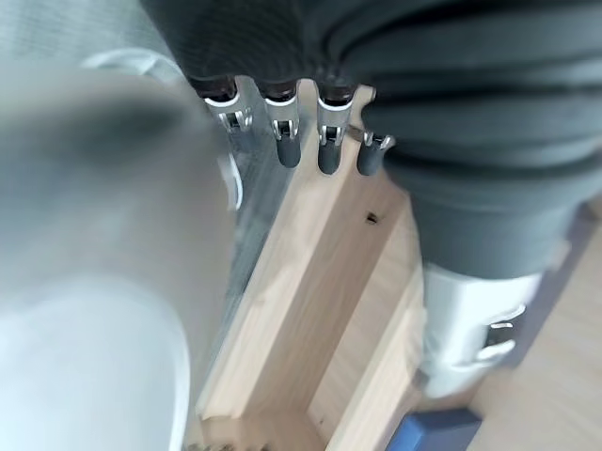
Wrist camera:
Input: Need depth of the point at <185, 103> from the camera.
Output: 151mm.
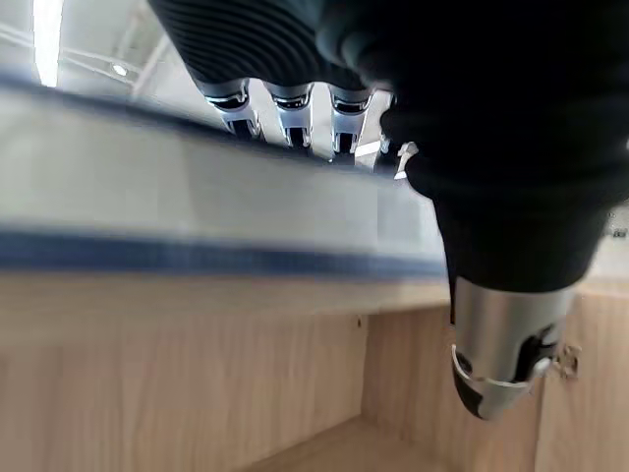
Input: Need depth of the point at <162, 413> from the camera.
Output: 290mm.
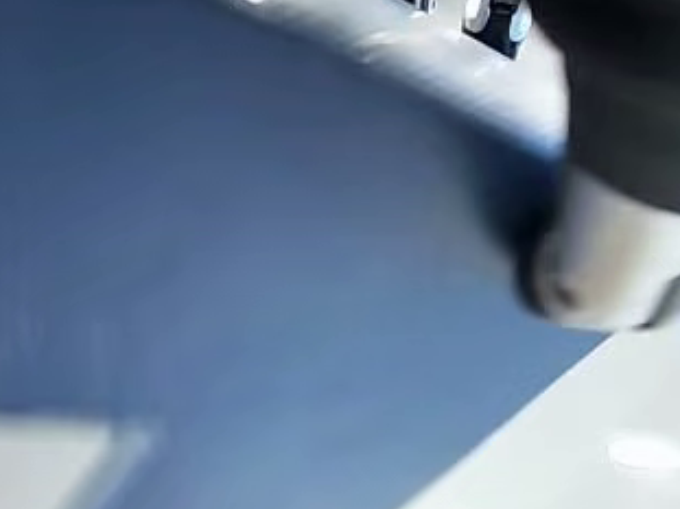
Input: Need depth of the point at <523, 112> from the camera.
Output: 98mm.
